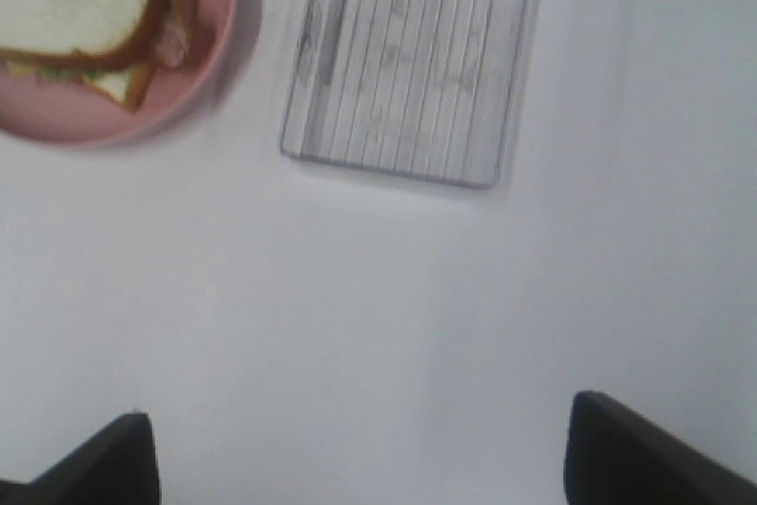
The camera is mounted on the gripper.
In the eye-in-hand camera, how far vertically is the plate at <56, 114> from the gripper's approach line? Up 2.6 cm.
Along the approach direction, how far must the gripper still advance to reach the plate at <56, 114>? 33.0 cm.
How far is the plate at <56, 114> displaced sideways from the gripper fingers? Left 18.2 cm.
